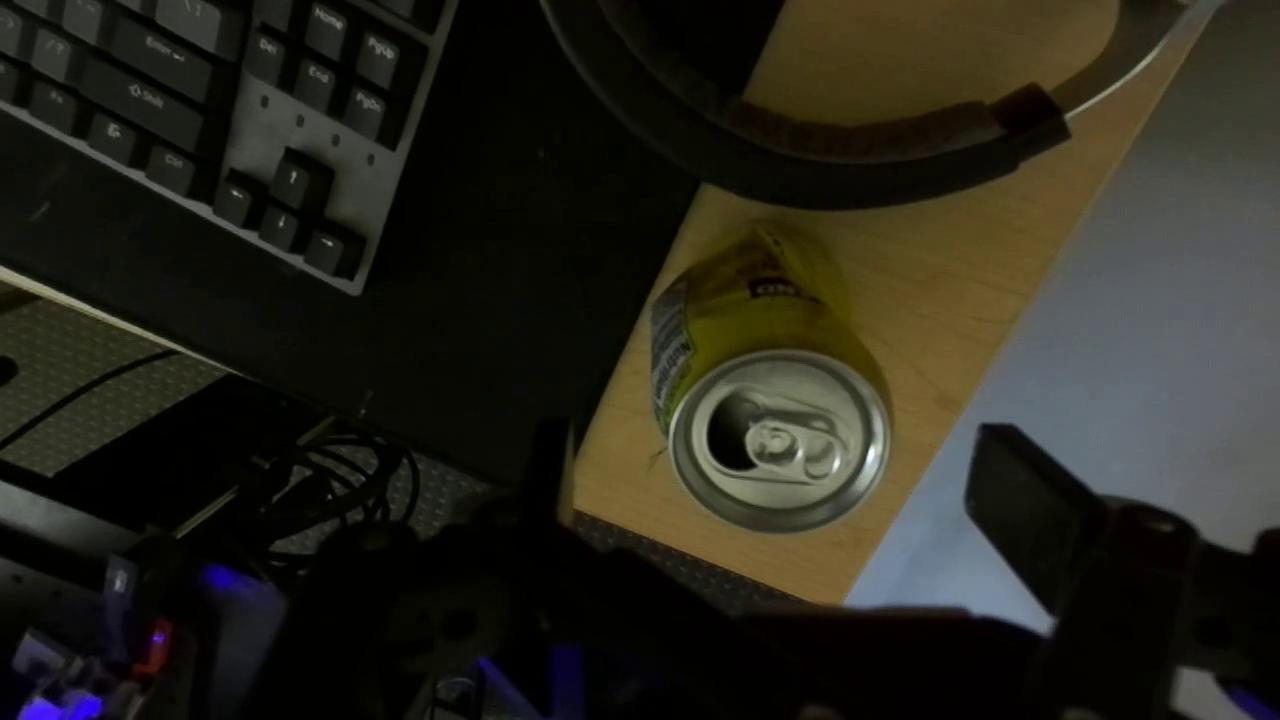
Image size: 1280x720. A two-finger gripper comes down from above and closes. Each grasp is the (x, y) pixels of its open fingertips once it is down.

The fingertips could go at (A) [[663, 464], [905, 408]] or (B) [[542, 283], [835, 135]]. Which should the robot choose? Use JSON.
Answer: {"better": "A", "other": "misses"}

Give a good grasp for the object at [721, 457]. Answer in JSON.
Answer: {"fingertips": [[622, 402], [918, 362]]}

